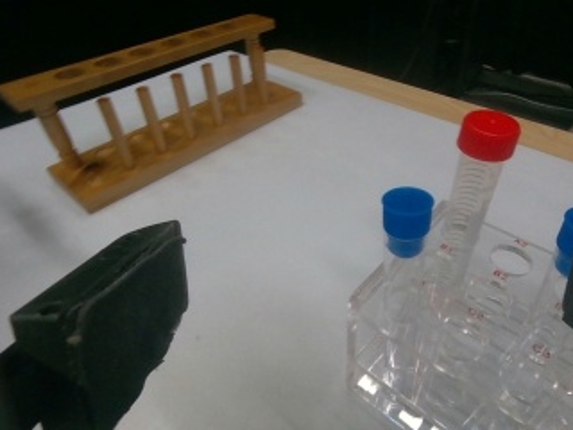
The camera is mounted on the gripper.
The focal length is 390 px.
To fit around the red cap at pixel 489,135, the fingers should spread 2 cm.
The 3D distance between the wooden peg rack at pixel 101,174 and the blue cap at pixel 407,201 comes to 29 cm.
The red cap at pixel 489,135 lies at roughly 14 cm from the camera.
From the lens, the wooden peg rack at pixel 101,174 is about 31 cm away.
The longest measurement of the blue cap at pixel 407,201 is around 2 cm.
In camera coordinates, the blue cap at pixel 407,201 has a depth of 12 cm.
